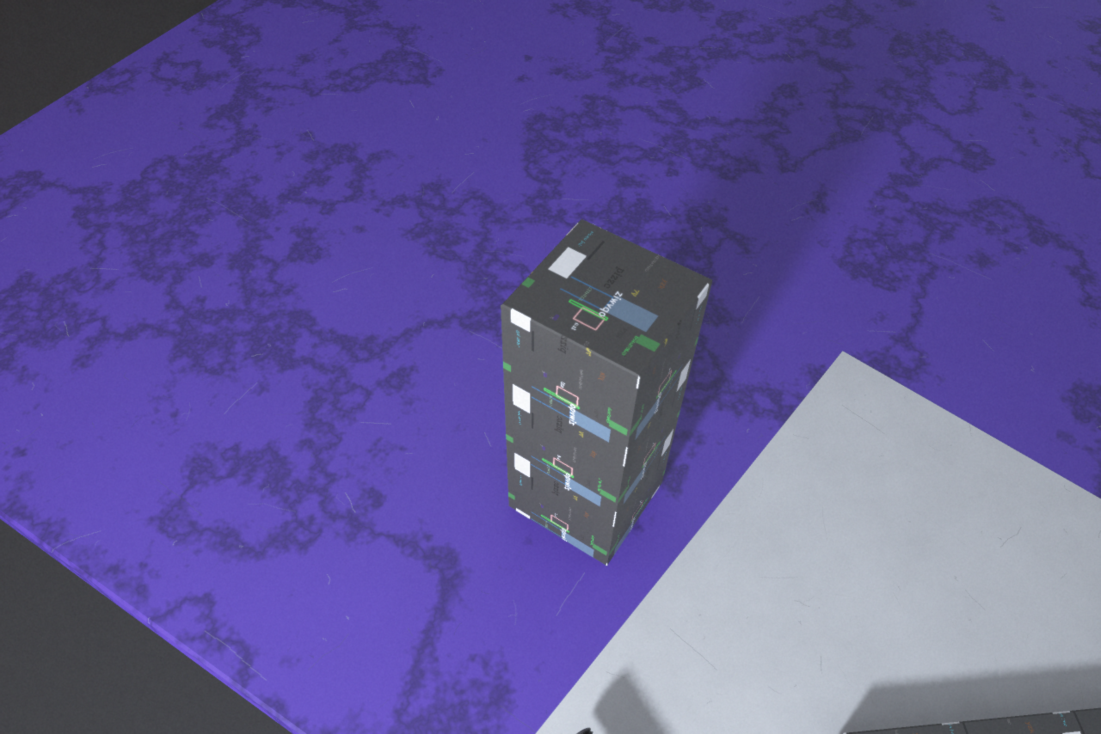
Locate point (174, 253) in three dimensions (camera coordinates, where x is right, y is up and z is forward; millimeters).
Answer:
(-298, 89, 680)

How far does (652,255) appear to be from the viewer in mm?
415

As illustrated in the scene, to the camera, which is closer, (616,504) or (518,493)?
(616,504)

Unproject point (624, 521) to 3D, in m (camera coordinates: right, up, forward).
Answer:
(0.043, -0.091, 0.506)

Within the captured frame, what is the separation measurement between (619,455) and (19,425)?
0.423m

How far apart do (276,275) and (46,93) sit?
6.395ft

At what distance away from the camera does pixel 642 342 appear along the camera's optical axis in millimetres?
382

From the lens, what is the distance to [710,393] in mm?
608

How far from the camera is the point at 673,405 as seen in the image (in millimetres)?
469

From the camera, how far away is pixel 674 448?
1.904 ft

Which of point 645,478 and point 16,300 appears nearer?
point 645,478

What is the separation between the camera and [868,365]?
0.626m

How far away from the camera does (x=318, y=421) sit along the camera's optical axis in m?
0.587

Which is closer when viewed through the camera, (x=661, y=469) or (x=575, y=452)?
(x=575, y=452)

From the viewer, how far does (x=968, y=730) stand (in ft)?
1.486

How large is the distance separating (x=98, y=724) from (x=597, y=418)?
120.9 cm

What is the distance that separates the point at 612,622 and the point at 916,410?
0.269m
